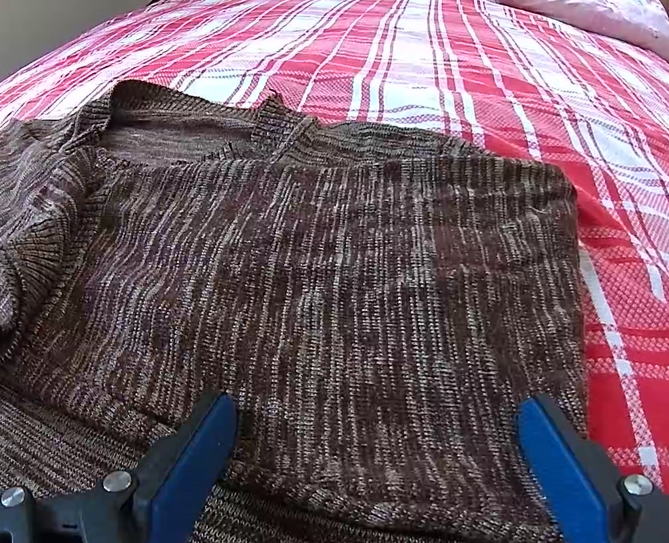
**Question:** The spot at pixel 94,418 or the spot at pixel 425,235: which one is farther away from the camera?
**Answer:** the spot at pixel 425,235

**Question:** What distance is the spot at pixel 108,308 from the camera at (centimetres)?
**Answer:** 14.1 cm

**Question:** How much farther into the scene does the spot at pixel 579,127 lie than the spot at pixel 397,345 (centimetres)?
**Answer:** 14.4 cm

